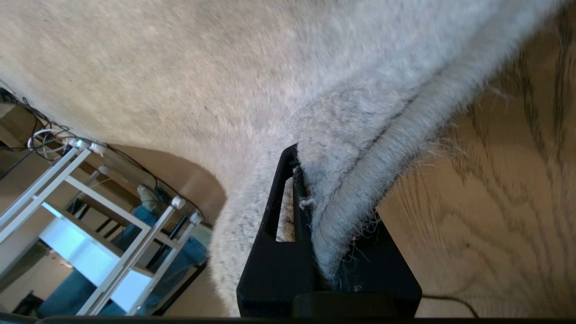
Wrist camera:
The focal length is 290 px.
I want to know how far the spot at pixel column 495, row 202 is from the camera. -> 243 millimetres
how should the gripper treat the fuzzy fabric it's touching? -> grip gently, don't snag the fibres
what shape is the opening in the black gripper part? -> long and narrow
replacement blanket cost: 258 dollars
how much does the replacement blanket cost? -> 258 dollars
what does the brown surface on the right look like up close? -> it has a wood grain pattern with darker streaks.
